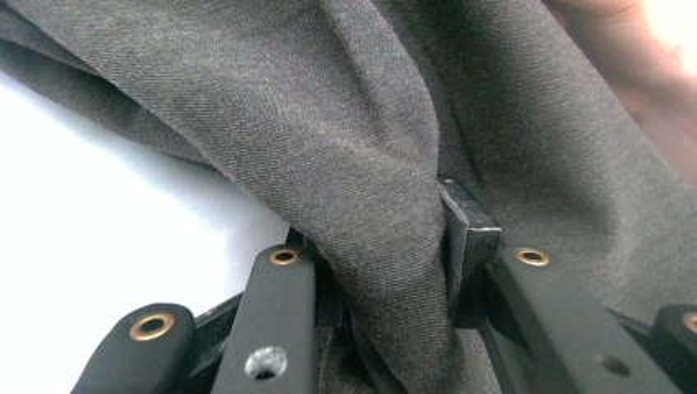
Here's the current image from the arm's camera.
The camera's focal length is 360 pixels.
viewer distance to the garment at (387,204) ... 7.8 cm
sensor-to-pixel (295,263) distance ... 7.3 cm
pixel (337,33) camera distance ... 8.4 cm
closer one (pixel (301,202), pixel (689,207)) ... pixel (301,202)
